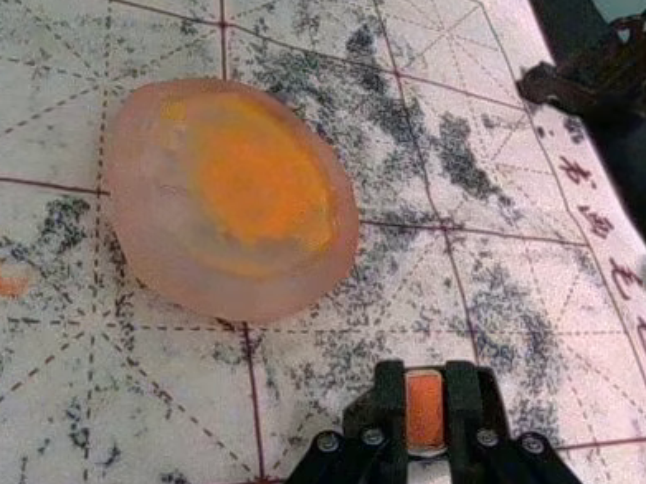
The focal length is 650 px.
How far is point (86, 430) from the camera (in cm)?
18.0
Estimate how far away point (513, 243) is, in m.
0.321
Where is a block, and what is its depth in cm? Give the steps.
Location: (427, 403)
Edges: (425, 369), (425, 456)
Size in the image = 456 − 369 = 87 px
True size ≈ 2.1 cm
Depth = focal length × true size ÷ size in the image = 650 × 2.1 ÷ 87 = 15.7 cm
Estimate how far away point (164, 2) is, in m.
0.293
